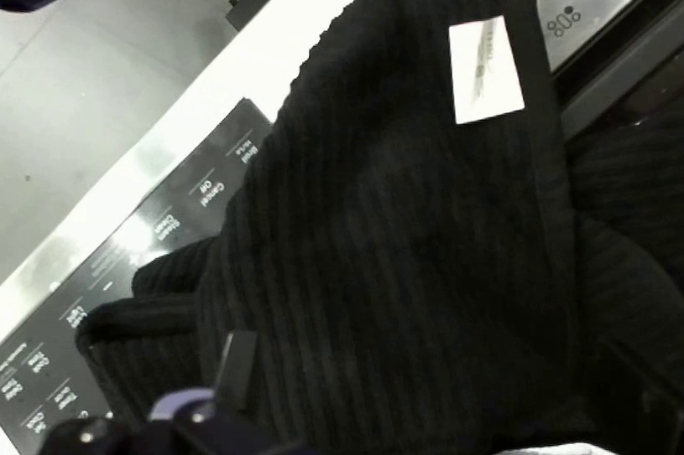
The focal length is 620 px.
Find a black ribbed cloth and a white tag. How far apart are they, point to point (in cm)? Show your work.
Black ribbed cloth: pixel (432, 280), depth ≈ 22.8 cm
White tag: pixel (488, 95), depth ≈ 25.7 cm
Offset in the image plane ≈ 8.3 cm
Depth offset = 25.7 - 22.8 = 2.9 cm
Distance = sqrt(offset in the image plane^2 + depth offset^2) = sqrt(8.3^2 + 2.9^2) = 8.8 cm
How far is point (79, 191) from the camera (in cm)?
125.1
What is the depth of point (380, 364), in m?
0.22
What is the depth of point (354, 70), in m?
0.25
